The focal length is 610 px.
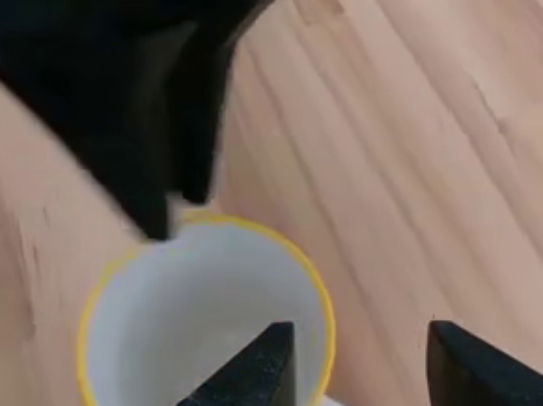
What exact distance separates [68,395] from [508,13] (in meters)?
0.34

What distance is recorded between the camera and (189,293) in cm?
22.0

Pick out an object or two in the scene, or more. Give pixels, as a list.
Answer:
- mug (208,349)

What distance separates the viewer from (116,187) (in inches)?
7.33

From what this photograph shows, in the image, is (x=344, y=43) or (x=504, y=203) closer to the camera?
(x=504, y=203)

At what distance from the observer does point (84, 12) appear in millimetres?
128

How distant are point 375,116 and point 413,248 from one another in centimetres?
8.7

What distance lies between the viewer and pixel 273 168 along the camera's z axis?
35.0 centimetres

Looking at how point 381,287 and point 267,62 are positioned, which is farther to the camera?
point 267,62

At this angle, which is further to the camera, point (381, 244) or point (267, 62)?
point (267, 62)

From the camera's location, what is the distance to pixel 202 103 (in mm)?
208

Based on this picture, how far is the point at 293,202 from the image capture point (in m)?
0.34

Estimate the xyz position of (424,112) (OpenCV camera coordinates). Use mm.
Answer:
(91, -53, 360)

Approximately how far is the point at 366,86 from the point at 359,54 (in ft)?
0.08

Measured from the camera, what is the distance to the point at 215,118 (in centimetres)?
21.0

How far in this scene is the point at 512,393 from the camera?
73mm

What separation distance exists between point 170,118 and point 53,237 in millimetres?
162

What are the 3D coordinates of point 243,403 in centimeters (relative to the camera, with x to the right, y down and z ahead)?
(-0.3, 2.4, 7.3)
